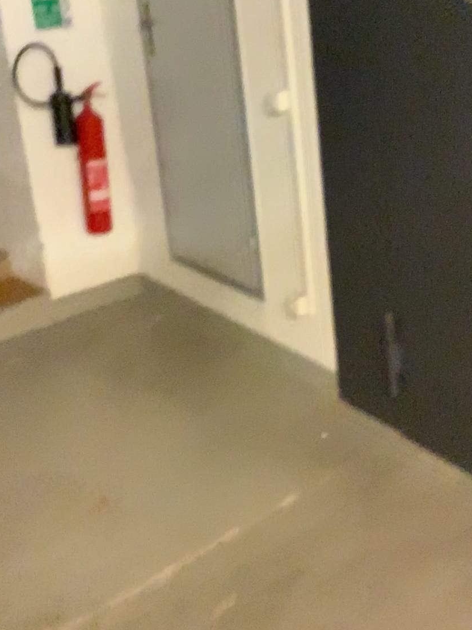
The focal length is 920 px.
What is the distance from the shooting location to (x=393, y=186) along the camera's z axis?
2.86 metres

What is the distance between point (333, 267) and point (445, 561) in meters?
1.14

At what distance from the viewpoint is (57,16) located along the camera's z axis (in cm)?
430

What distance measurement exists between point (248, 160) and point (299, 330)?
0.71 metres

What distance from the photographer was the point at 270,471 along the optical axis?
3.11 meters

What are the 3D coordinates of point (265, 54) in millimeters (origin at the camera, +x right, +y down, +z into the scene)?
(108, -945, 3263)

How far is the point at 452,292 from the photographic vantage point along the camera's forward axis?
276 centimetres

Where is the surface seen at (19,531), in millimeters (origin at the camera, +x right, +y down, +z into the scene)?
(-666, 660, 2934)

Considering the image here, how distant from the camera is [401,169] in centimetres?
281

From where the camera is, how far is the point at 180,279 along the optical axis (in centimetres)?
438

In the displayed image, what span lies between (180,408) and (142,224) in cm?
120

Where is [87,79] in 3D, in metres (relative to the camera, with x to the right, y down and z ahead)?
(-0.74, -1.17, 4.51)

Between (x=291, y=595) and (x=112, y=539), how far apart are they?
0.62m

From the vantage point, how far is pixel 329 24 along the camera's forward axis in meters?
2.92

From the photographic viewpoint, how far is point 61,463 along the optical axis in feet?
10.8

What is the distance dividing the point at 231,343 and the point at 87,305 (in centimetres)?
94

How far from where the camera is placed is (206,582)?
8.52 feet
